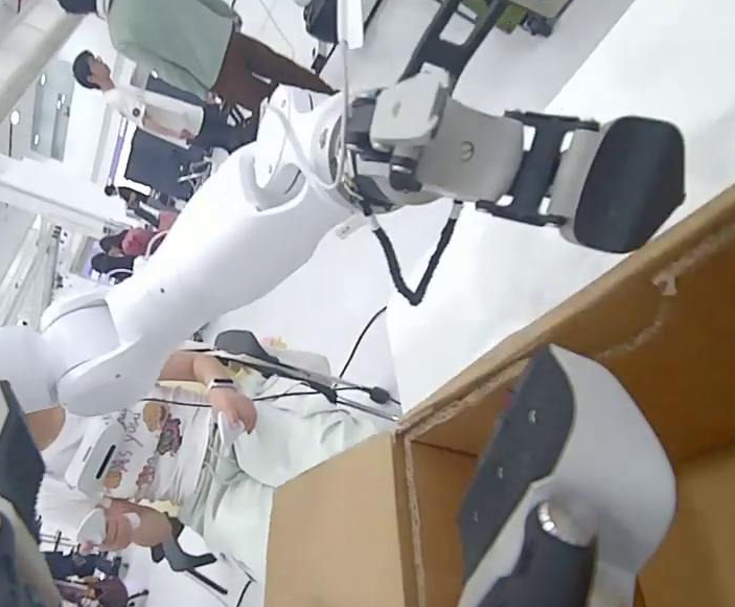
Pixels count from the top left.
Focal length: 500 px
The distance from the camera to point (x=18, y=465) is 3 inches.
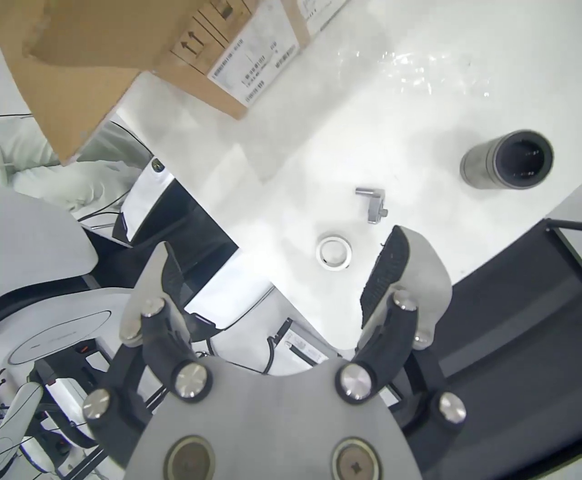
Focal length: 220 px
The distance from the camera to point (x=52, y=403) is 45 inches.
